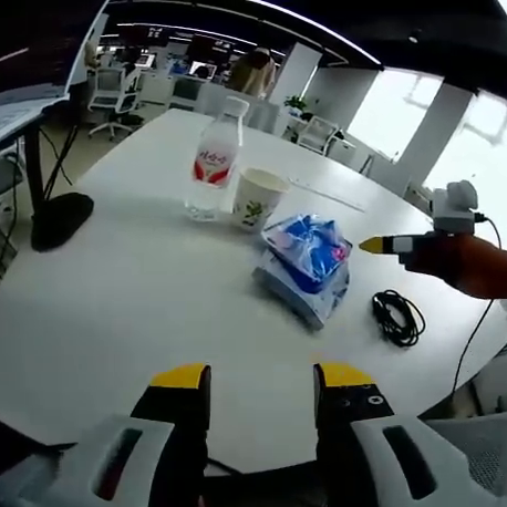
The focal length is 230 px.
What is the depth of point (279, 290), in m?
0.260
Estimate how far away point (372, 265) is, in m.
0.437
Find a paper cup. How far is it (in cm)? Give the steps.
Pixel: (258, 197)
Edges: (236, 190), (273, 208)
Size in pixels = sqrt((273 - 236)**2 + (208 - 190)**2) = 41 px
Actual size ~ 5.6 cm
Distance = focal length * actual size / size in pixels = 230 * 5.6 / 41 = 31.4 cm
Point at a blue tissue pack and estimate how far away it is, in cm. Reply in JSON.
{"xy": [304, 264], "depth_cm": 29.2}
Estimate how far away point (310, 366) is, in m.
0.222
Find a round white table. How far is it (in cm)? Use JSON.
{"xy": [113, 299], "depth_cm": 18.8}
